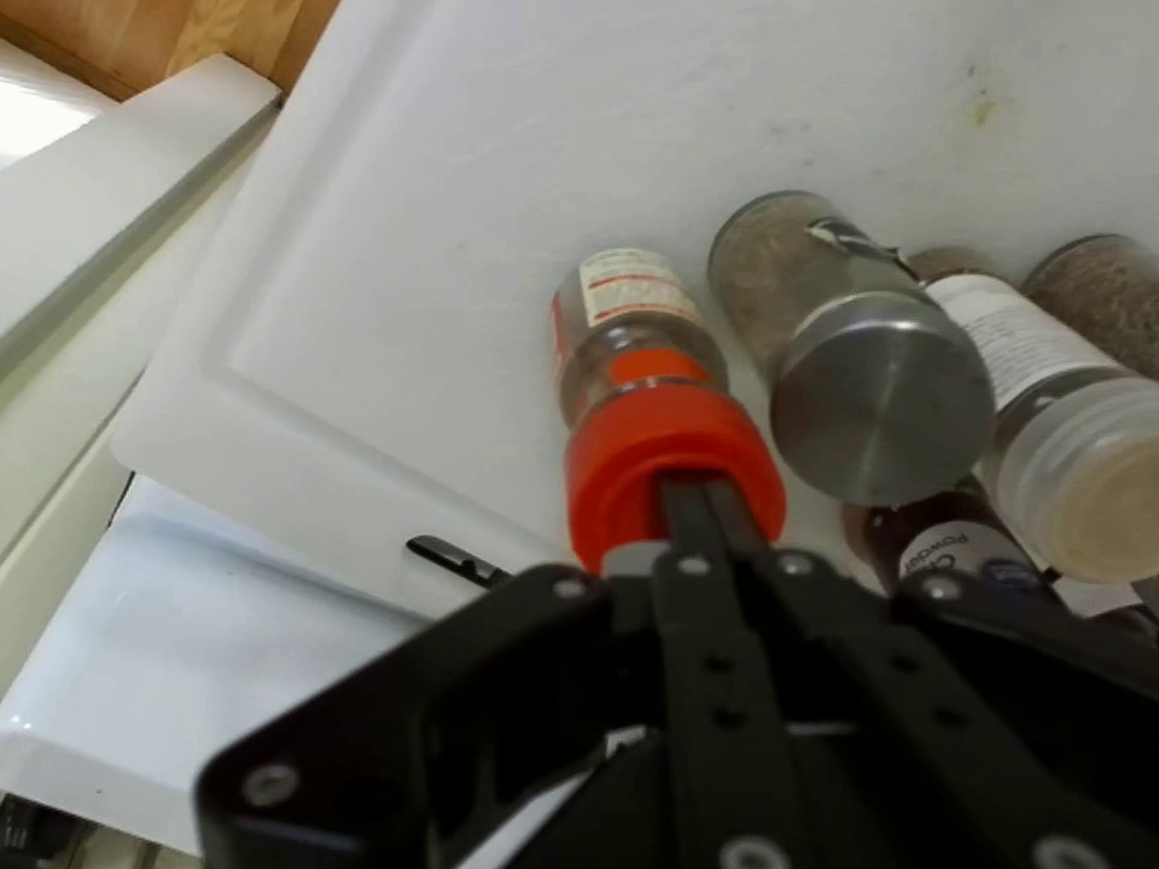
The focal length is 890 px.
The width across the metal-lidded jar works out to 37 millimetres.
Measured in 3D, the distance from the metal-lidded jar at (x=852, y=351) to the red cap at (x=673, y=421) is 41 millimetres.
